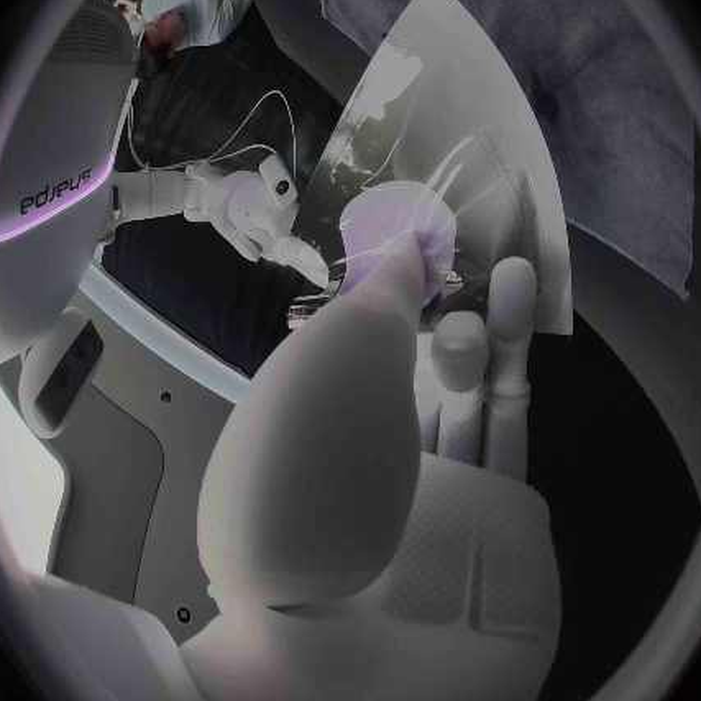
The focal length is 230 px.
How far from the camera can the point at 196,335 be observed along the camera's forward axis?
150.9cm

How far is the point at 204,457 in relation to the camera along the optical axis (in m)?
1.243

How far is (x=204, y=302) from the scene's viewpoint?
4.477 ft

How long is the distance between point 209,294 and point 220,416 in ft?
2.295

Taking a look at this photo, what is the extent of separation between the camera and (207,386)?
4.782ft

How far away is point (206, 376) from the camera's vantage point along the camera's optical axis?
1482 millimetres

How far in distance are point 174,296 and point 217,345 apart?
452mm

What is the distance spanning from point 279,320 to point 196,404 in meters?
0.791

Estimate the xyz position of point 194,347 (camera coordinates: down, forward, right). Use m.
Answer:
(-0.006, 1.500, -1.229)

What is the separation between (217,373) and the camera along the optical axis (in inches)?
61.13

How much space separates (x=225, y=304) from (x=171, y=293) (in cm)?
47.8

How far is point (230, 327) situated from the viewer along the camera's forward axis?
1.470 meters

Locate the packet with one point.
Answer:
(470, 156)

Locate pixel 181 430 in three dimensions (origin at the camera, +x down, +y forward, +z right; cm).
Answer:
(44.6, 120.6, -113.1)

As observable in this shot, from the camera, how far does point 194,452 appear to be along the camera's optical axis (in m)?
1.212
